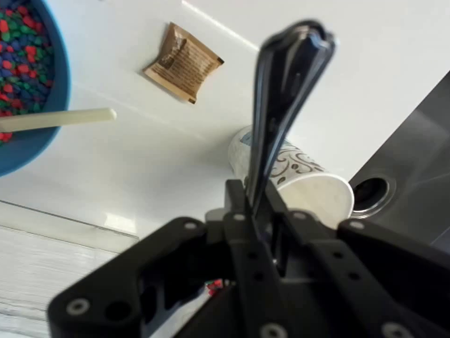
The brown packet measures 4.7cm across.
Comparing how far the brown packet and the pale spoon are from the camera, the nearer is the pale spoon.
